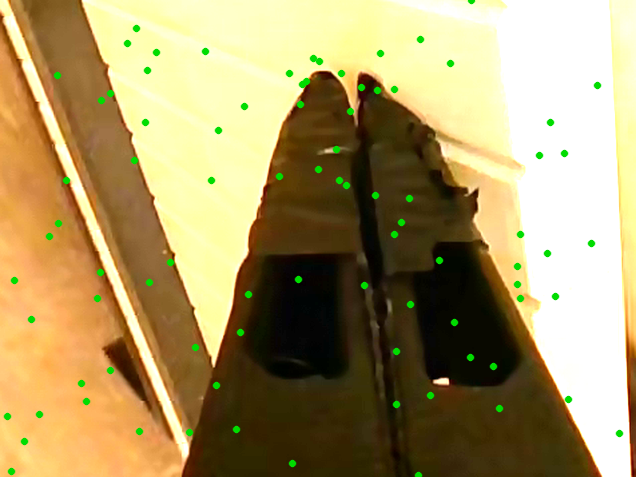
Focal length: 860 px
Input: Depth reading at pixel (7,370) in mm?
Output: 544
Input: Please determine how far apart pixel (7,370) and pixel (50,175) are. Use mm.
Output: 131
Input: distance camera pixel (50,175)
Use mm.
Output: 507
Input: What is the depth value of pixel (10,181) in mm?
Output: 495
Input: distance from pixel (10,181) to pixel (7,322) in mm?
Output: 93
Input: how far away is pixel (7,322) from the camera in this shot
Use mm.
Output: 530
